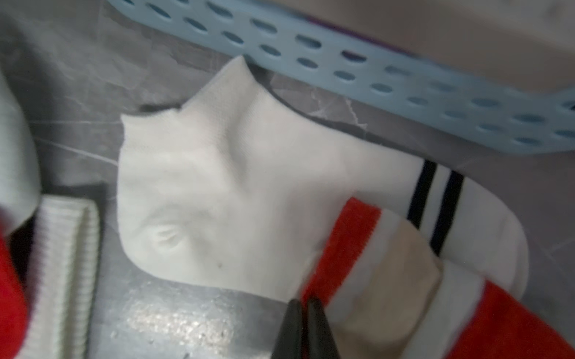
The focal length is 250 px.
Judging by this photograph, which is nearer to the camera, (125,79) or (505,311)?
(505,311)

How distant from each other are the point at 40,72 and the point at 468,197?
0.201 meters

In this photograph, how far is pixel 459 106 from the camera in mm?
81

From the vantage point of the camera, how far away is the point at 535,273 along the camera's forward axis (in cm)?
11.4

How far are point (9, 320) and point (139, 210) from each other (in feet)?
0.185

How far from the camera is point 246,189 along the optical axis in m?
0.112

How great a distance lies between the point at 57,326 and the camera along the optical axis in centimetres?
10.4

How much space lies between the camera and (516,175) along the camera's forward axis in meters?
0.115

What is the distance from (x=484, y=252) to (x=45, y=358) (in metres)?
0.186

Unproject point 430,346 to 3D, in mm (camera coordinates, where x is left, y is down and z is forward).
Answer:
(-56, 61, 96)

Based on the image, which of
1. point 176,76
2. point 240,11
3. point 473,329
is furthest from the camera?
point 176,76

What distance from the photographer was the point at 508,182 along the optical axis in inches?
4.52

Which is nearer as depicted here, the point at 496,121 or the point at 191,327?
the point at 496,121

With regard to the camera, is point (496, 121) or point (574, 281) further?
point (574, 281)

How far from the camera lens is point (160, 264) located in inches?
4.37

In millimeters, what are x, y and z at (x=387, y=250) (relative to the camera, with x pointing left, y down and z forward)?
(-42, 27, 101)

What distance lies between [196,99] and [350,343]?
11.2 centimetres

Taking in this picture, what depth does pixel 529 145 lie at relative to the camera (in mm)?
92

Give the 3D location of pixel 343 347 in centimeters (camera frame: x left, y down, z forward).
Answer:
(-2.3, 6.3, 10.0)

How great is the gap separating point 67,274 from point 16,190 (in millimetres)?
37

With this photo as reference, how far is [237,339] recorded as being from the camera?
0.371 ft

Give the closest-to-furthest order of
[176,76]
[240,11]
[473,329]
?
1. [240,11]
2. [473,329]
3. [176,76]

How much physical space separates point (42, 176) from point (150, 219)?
0.052 meters
